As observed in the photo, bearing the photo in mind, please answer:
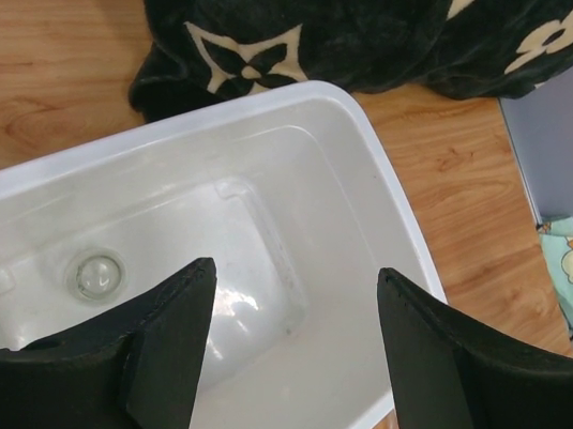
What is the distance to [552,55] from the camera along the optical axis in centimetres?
49.8

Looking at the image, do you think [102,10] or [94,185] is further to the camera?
[102,10]

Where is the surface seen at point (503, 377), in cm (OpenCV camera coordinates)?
(3.1, 2.3, 5.7)

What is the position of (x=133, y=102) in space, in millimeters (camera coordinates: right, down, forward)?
(-149, -109, 411)

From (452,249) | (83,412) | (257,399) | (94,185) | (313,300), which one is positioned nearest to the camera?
(83,412)

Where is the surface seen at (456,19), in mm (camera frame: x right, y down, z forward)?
(149, -171, 362)

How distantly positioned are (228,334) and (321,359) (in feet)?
0.329

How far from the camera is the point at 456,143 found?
624 mm

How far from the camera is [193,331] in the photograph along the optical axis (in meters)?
0.120

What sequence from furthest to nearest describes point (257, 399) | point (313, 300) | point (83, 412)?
point (313, 300), point (257, 399), point (83, 412)

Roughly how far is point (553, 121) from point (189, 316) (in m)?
0.778

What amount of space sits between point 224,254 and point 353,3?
0.259 metres

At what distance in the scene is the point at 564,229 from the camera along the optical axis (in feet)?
2.317

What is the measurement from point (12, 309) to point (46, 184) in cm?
19.1

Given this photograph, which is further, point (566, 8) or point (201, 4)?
point (566, 8)

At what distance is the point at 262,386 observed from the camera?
384mm

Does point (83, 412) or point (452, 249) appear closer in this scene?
point (83, 412)

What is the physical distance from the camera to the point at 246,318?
17.04 inches

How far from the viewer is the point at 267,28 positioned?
0.355m

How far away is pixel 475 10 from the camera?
35.9 centimetres

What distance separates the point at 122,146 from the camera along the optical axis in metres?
0.232

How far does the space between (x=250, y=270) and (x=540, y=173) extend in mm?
594

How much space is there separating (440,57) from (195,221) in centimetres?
29.0
